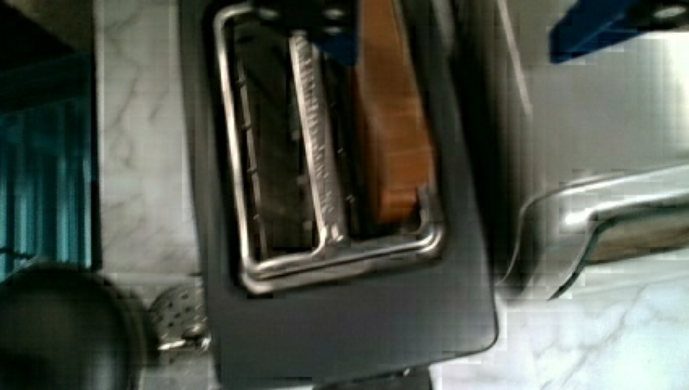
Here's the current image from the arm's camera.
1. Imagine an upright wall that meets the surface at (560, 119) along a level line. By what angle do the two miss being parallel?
81°
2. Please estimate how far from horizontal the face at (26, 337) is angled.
14°
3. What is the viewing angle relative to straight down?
15°
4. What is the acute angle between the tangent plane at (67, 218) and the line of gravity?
87°
